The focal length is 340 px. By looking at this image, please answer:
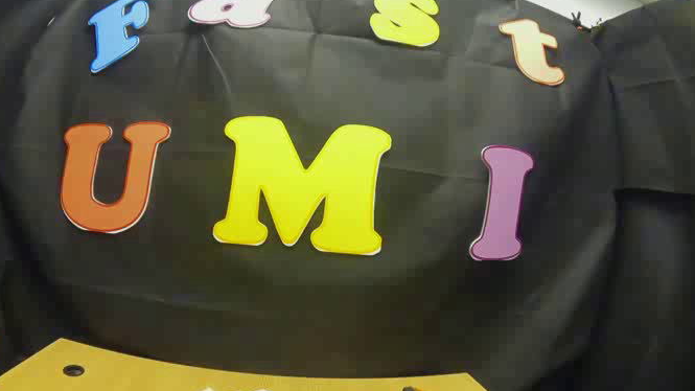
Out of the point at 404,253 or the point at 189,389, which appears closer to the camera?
the point at 189,389

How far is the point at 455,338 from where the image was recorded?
2.445ft

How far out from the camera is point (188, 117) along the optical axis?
0.695 metres

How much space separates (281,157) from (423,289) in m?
0.475

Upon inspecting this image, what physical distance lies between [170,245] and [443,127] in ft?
2.371

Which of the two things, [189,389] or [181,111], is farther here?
[181,111]

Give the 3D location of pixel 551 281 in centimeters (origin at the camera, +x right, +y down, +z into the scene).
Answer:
(57.9, 24.8, 78.8)

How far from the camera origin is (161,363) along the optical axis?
604 mm

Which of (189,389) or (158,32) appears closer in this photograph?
(189,389)

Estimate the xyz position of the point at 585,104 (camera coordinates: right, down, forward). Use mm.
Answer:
(802, -387, 888)

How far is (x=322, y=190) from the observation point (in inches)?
29.19

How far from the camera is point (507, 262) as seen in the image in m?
0.779

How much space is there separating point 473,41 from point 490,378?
1.104 metres

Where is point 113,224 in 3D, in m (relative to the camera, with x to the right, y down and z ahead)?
(-0.553, 0.057, 0.654)

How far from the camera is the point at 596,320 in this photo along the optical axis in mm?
748

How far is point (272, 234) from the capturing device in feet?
2.347

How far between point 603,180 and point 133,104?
1369 millimetres

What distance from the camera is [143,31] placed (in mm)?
703

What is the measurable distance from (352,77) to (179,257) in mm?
633

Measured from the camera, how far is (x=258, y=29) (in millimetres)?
769

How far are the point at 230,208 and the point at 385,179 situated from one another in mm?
355
